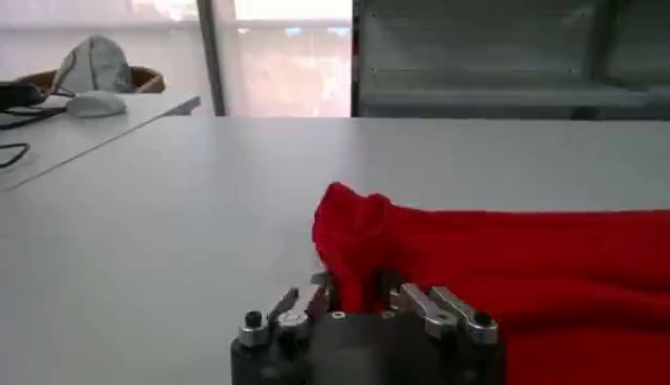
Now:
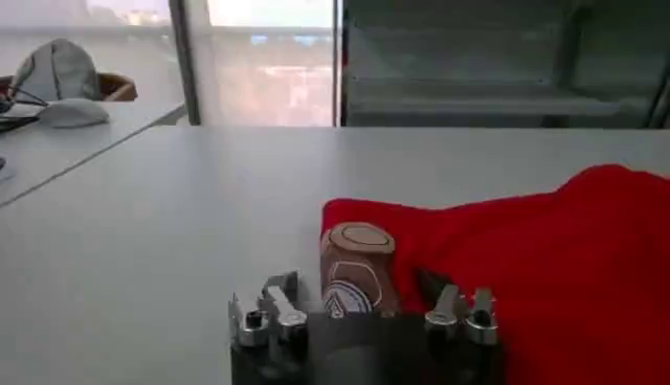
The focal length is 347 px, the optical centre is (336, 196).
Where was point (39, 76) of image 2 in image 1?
[79, 70]
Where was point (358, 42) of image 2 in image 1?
[375, 32]
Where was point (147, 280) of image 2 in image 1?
[120, 251]
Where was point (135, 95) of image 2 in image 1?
[163, 87]
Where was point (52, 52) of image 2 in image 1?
[91, 48]
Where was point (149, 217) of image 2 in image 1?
[137, 198]
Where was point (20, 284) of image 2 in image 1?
[19, 249]
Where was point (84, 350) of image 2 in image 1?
[55, 304]
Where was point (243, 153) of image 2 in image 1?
[237, 142]
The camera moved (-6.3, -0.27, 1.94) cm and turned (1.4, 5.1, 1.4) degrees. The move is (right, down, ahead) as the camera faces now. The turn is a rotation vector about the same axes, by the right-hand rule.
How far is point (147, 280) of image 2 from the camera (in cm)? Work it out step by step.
In image 1: (120, 251)
Lens distortion: small
Corrected for the turn = (120, 251) rotated by (-1.4, -5.1, -1.4) degrees = (75, 270)
Disparity in x = 75 − 147 = -72 px
Pixels from centre = 75 − 336 = -261 px
Depth = (focal length × move right − pixels from centre × move ahead) ÷ disparity = (347 × (-6.3) − (-261) × 1.94) ÷ (-72) = (-2186.1 − (-506.34)) ÷ (-72) = -1679.76 ÷ (-72) = 23.3 cm
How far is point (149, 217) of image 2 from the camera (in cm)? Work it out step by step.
In image 1: (137, 198)
Lens distortion: small
Corrected for the turn = (137, 198) rotated by (-1.4, -5.1, -1.4) degrees = (94, 212)
Disparity in x = 94 − 149 = -55 px
Pixels from centre = 94 − 336 = -242 px
Depth = (focal length × move right − pixels from centre × move ahead) ÷ disparity = (347 × (-6.3) − (-242) × 1.94) ÷ (-55) = (-2186.1 − (-469.48)) ÷ (-55) = -1716.62 ÷ (-55) = 31.2 cm
